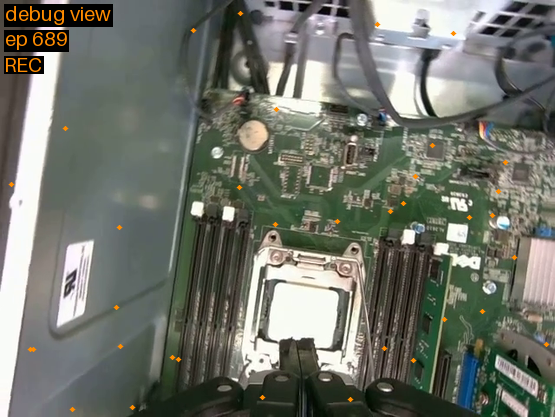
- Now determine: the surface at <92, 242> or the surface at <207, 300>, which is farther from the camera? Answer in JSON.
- {"estimate": "surface at <207, 300>"}
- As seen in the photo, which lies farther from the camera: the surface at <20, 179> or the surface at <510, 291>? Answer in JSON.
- {"estimate": "surface at <510, 291>"}
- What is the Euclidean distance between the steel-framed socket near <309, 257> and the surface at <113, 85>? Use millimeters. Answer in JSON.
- {"estimate_mm": 150}
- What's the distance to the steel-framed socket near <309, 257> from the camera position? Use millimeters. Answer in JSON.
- {"estimate_mm": 228}
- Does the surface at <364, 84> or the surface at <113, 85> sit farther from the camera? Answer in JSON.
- {"estimate": "surface at <364, 84>"}
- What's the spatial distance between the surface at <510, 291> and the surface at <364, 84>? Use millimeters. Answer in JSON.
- {"estimate_mm": 173}
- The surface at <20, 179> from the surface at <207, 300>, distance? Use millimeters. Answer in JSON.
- {"estimate_mm": 164}
